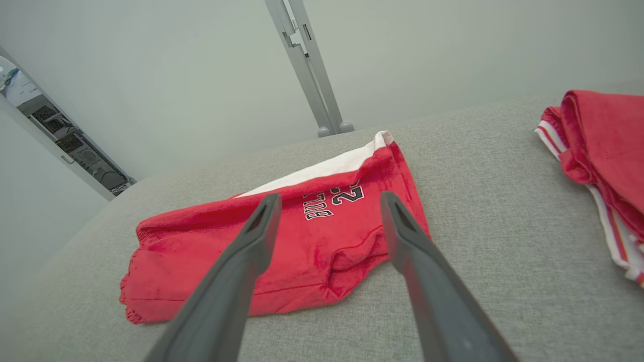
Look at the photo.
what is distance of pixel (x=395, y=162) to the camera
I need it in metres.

Approximately 0.236m

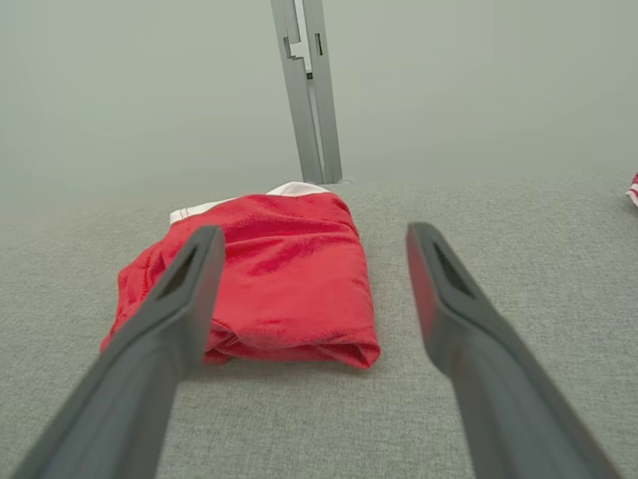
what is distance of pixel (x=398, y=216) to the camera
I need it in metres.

Approximately 0.429m

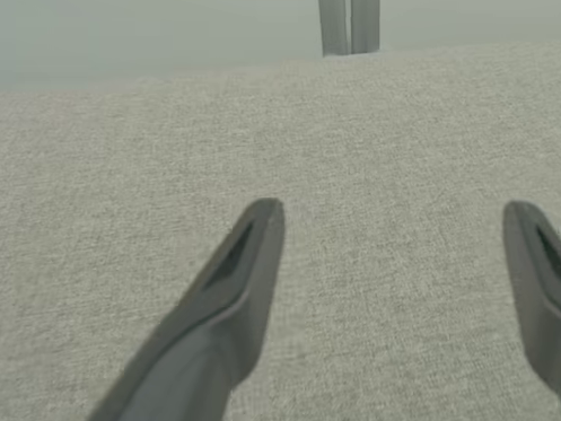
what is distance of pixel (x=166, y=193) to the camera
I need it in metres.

Approximately 0.267m

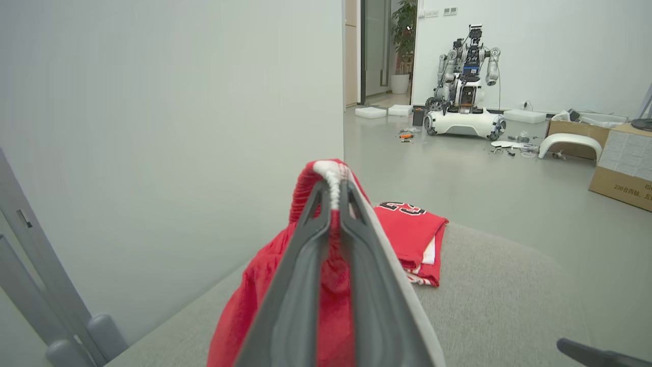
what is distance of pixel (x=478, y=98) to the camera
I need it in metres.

Approximately 2.150m

